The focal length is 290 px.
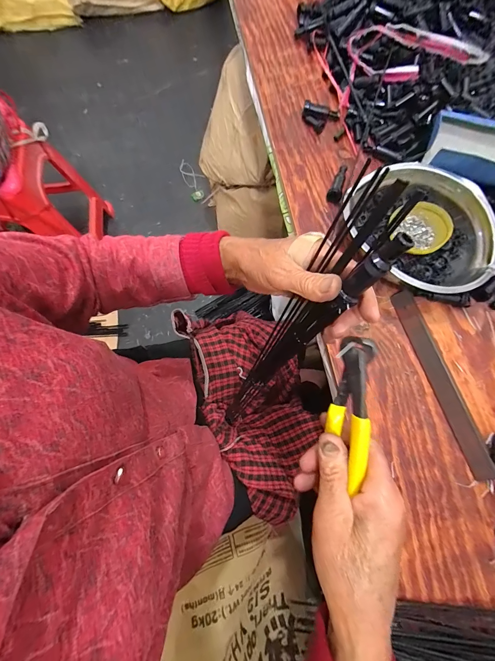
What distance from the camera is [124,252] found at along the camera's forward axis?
317mm

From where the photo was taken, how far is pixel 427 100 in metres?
0.492

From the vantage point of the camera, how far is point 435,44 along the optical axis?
1.672 ft

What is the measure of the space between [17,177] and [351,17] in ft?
3.173

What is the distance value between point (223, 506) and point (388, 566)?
1.201 ft

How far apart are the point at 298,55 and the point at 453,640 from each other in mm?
952

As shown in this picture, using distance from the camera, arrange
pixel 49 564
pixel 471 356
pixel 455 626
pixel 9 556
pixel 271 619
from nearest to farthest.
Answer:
1. pixel 9 556
2. pixel 49 564
3. pixel 455 626
4. pixel 471 356
5. pixel 271 619

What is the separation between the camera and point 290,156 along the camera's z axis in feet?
1.678

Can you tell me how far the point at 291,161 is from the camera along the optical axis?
50.8cm

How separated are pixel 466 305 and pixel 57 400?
1.709 ft

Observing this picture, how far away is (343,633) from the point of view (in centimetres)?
18.0

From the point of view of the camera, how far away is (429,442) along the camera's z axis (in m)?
0.390

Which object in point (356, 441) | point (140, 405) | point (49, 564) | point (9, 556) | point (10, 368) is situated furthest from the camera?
point (140, 405)

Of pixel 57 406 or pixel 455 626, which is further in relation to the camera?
pixel 455 626

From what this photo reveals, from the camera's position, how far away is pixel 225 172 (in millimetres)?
968

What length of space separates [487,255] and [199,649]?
95.8 cm

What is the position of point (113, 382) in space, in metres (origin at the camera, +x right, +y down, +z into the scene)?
(-0.112, 0.043, 0.241)

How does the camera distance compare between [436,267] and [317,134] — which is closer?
[436,267]

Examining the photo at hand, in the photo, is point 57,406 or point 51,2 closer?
point 57,406

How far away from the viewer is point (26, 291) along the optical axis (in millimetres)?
230

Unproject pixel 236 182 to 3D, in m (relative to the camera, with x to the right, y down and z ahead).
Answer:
(-0.036, -0.490, 0.954)

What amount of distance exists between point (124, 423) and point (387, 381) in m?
0.349

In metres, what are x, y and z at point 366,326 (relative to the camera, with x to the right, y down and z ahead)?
(0.179, -0.006, 0.433)
